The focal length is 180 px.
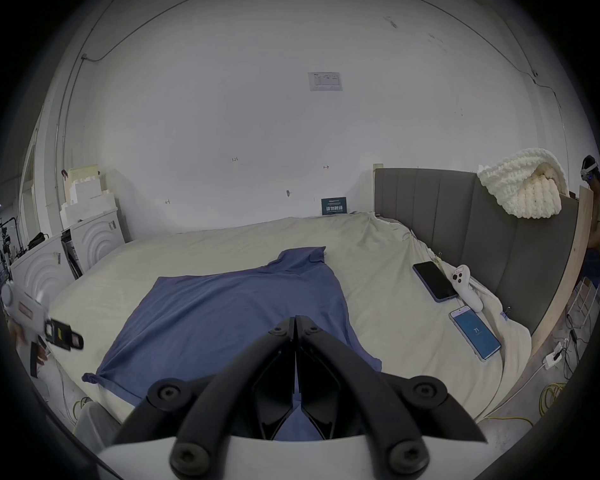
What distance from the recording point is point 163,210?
1.207 meters

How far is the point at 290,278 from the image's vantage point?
52.0 cm

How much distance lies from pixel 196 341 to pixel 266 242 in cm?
55.5

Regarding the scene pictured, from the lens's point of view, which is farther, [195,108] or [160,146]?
[160,146]

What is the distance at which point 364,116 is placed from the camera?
3.320ft

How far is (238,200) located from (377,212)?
94.2cm

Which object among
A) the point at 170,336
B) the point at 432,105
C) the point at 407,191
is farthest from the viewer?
the point at 432,105

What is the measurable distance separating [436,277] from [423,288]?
6.2 cm

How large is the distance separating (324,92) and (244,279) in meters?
1.244

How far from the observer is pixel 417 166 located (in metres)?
1.135

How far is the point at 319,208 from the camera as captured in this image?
1.246m

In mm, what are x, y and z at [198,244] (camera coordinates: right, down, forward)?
(-559, 26, 894)

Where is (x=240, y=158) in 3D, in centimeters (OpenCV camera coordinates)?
(-40.2, -55.6, 110.9)

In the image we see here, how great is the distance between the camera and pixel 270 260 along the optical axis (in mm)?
651

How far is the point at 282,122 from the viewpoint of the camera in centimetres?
103.3

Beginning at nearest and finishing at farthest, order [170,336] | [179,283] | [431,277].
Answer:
1. [170,336]
2. [431,277]
3. [179,283]

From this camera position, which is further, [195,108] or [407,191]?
[195,108]

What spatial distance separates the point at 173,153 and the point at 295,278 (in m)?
1.341

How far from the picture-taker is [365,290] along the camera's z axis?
44.1cm

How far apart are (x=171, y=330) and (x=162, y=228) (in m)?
1.300

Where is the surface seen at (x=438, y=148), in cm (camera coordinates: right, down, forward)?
(113.1, -74.8, 106.8)

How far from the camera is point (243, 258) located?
69.2cm
